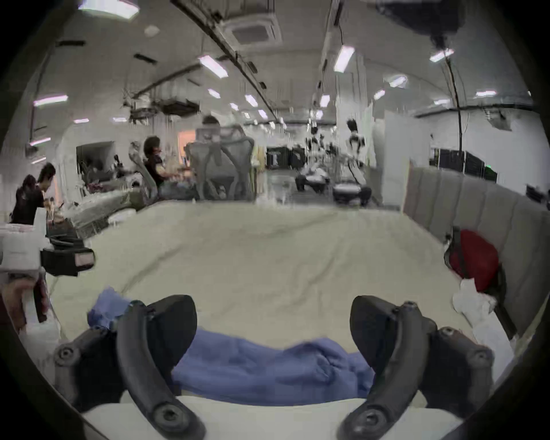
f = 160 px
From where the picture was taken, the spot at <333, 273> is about 0.44 m away.
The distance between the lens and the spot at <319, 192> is 3.59 m.
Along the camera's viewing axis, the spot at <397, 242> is 0.58 m out.
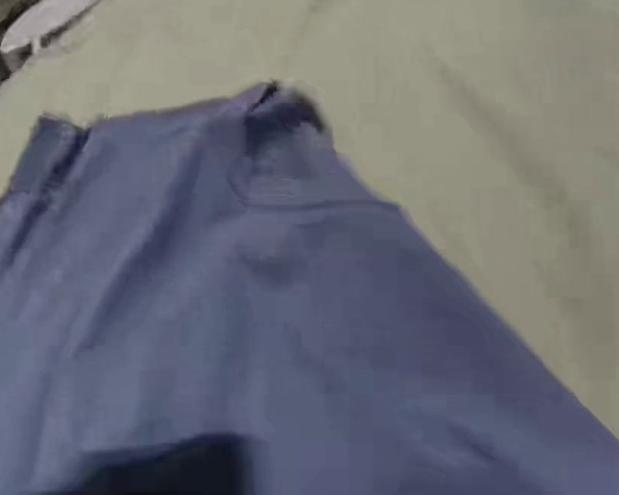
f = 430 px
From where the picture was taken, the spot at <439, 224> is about 0.22 m away.
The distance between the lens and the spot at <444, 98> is 0.28 m.
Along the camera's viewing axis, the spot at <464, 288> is 0.19 m out.
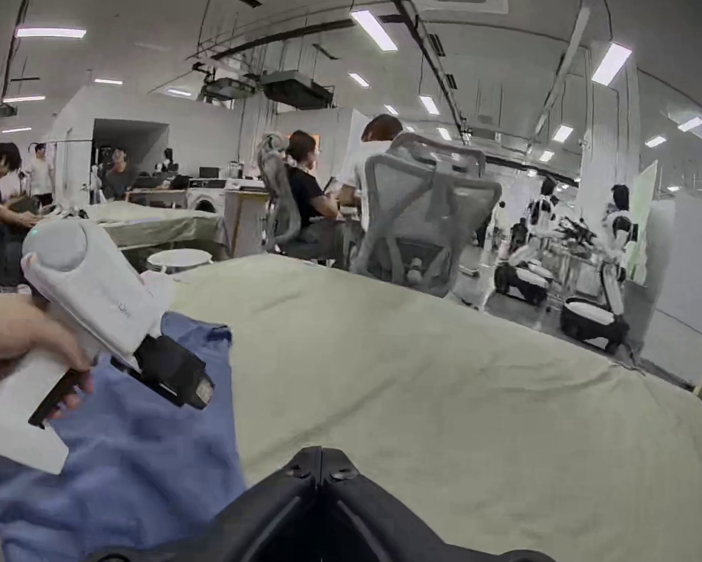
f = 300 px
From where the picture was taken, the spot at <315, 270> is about 1.10 m away.
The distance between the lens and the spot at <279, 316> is 0.67 m.
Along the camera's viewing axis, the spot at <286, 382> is 0.43 m out.
